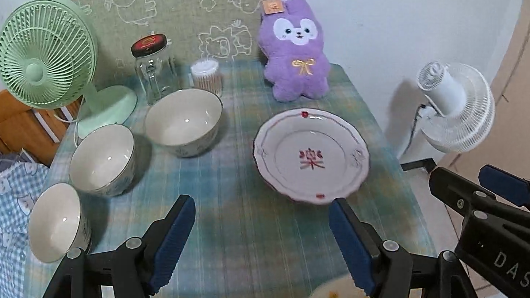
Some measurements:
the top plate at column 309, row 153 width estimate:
176mm.
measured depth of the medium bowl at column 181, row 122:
367mm.
